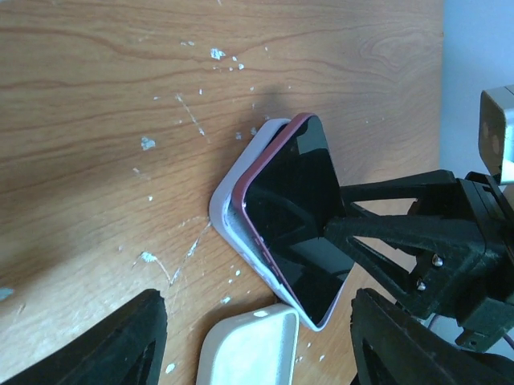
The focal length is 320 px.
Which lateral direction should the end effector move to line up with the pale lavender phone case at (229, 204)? left
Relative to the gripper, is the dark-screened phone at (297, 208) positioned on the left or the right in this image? right
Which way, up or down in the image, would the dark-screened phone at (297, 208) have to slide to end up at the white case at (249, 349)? down
